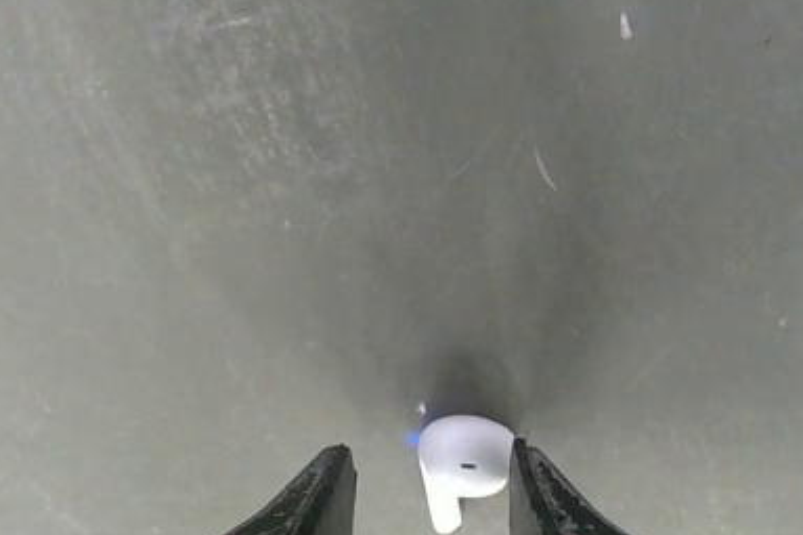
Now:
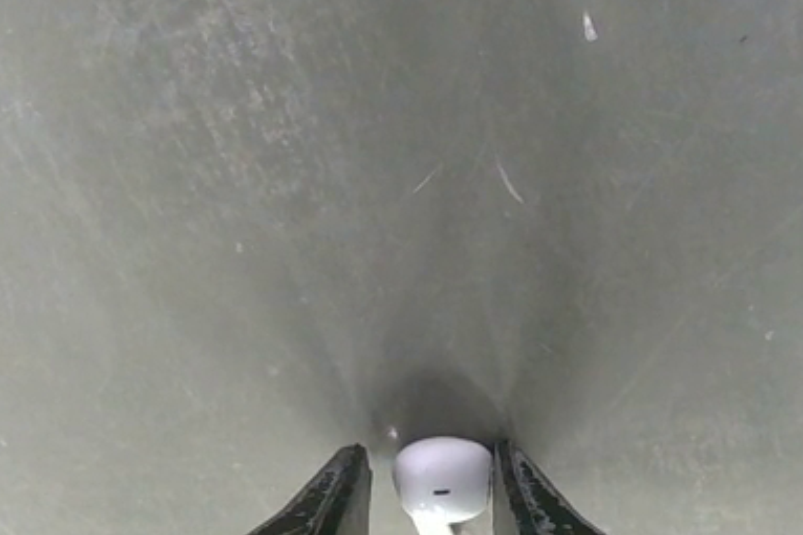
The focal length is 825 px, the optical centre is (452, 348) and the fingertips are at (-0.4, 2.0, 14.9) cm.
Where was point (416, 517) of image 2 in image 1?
[432, 494]
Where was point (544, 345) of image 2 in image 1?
[569, 326]
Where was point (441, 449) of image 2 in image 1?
[467, 426]
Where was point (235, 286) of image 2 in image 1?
[280, 261]
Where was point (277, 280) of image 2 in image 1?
[320, 256]
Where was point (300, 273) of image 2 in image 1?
[343, 251]
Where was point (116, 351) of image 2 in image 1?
[162, 321]
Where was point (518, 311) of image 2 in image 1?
[546, 293]
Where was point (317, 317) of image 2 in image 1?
[356, 294]
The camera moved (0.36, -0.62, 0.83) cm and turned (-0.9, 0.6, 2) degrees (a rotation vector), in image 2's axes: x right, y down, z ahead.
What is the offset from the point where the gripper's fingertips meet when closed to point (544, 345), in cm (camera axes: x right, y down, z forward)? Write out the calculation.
Match in image 1: (569, 326)
Lens distortion: small
Corrected for the turn = (569, 326) rotated by (0.9, -0.6, -2) degrees = (559, 309)
Disparity in y = 309 - 345 = -36 px
Pixels from centre = 309 - 348 = -39 px
Depth = (focal length · move down - pixels from centre · move ahead) / disparity = (825 · (-0.62) - (-39) · 0.83) / (-36) = (-511.5 - (-32.37)) / (-36) = -479.13 / (-36) = 13.3 cm
Right of the camera = (x - centre x) · depth / focal length = (544 - 452) · 13.3 / 825 = 1.5 cm
Down from the camera = (y - centre y) · depth / focal length = (345 - 348) · 13.3 / 825 = 0.0 cm
From the fingertips = (right, down, depth) - fingertips = (1.5, 0.0, 13.3) - (-0.4, 2.0, 14.9) = (1.9, -2.0, -1.6) cm
Between the fingers? no
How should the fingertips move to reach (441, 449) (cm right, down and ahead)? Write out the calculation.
Match in image 1: (467, 426)
Lens distortion: small
Corrected for the turn = (467, 426) rotated by (0.9, -0.6, -2) degrees = (461, 413)
Disparity in y = 413 - 449 = -36 px
Pixels from centre = 413 - 348 = 65 px
Depth = (focal length · move down - pixels from centre · move ahead) / disparity = (825 · (-0.62) - 65 · 0.83) / (-36) = (-511.5 - 53.95) / (-36) = -565.45 / (-36) = 15.7 cm
Right of the camera = (x - centre x) · depth / focal length = (441 - 452) · 15.7 / 825 = -0.2 cm
Down from the camera = (y - centre y) · depth / focal length = (449 - 348) · 15.7 / 825 = 1.9 cm
From the fingertips = (right, down, depth) - fingertips = (-0.2, 1.9, 15.7) - (-0.4, 2.0, 14.9) = (0.2, -0.1, 0.8) cm
Between the fingers? maybe
